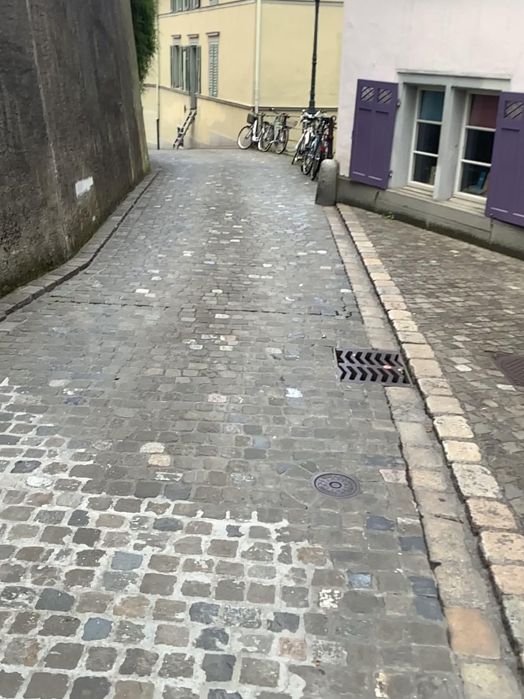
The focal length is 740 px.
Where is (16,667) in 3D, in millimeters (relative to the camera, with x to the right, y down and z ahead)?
(-612, 789, 1871)

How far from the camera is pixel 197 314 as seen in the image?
4669 mm

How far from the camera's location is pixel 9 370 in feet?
12.1

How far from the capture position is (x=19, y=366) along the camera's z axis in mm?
3725

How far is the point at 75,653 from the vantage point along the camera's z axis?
6.33 feet

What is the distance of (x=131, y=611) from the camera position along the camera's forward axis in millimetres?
2090

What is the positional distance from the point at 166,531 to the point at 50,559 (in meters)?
0.38

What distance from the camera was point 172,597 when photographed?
216cm

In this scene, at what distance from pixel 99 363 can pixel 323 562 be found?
1.89 meters

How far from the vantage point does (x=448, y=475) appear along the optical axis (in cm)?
287

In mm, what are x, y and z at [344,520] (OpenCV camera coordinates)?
(284, 590, 2581)

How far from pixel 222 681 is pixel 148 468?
3.60ft

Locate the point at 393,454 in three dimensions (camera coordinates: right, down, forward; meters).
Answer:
(0.54, 0.43, 3.05)

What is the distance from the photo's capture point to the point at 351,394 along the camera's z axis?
3.61 metres

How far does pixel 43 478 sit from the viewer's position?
2.72 m

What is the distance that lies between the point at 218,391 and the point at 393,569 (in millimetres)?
1465
